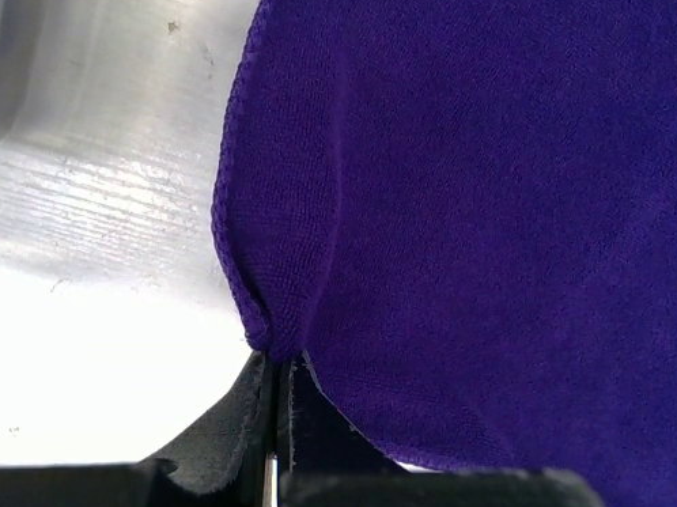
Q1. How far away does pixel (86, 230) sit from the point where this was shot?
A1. 0.166 m

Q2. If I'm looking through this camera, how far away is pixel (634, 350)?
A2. 0.191 m

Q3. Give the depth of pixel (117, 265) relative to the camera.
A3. 0.171 m

